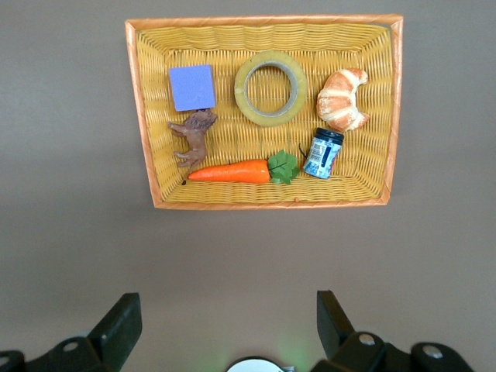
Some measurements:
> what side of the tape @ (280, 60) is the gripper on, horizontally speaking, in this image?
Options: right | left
left
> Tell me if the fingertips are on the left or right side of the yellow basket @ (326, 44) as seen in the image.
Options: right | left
left
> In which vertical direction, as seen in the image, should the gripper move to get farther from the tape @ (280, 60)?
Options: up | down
down
